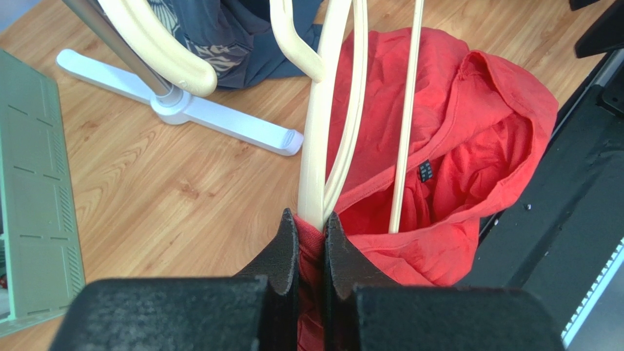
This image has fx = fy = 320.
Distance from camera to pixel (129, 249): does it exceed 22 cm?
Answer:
yes
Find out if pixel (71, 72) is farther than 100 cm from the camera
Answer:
no
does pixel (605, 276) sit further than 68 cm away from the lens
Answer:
no
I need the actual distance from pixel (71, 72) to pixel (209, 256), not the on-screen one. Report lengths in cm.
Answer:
32.6
